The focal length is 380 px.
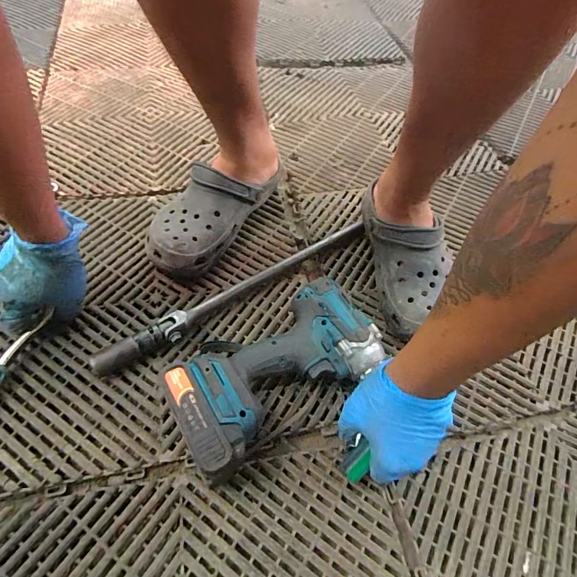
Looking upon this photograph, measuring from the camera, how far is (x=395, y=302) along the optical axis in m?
0.473

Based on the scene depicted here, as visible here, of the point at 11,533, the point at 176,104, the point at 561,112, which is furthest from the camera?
the point at 176,104

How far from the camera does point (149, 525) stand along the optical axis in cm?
35.3

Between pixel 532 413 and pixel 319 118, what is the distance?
614 millimetres

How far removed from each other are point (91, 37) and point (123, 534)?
3.352ft

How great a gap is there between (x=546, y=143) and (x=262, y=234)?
1.402 ft

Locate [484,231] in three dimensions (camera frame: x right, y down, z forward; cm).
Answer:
(10.8, -3.1, 21.2)

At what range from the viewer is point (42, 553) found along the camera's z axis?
333 millimetres

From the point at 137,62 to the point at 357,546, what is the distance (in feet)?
3.216

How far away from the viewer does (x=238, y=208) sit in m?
0.538

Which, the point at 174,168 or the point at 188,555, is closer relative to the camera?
the point at 188,555

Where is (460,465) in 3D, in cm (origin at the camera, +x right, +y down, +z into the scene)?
(18.1, 18.7, 40.3)

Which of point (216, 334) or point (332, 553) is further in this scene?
point (216, 334)

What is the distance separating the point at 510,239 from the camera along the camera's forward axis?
7.57 inches

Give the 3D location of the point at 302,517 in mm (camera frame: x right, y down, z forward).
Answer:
(14, 221, 366)

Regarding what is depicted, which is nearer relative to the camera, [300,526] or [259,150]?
[300,526]

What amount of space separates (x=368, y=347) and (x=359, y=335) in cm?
1.5

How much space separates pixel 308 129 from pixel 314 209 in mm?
216

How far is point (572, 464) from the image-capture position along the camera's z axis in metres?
0.409

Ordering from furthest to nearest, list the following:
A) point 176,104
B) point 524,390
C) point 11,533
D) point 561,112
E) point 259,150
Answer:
point 176,104 → point 259,150 → point 524,390 → point 11,533 → point 561,112

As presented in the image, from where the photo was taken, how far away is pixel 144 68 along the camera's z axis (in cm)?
84.0

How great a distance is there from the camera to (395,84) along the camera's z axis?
2.856ft

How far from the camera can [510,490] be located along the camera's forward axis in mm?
387
